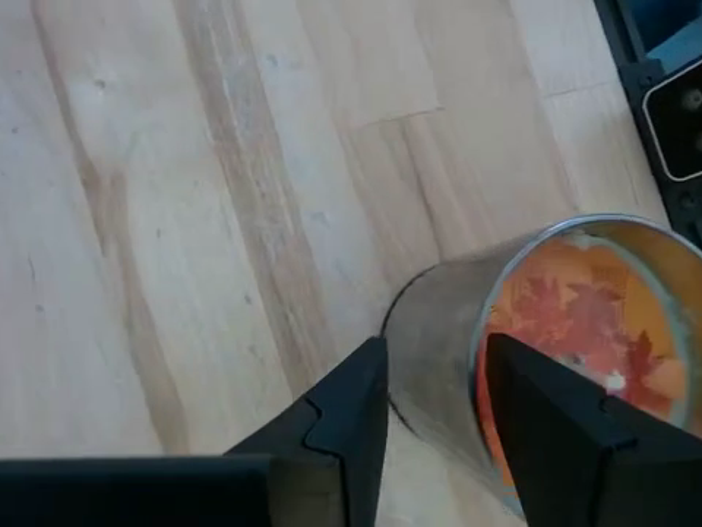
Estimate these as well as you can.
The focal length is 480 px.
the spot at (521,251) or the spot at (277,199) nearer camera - The spot at (521,251).
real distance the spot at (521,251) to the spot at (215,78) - 13 cm.
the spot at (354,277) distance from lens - 17 cm.
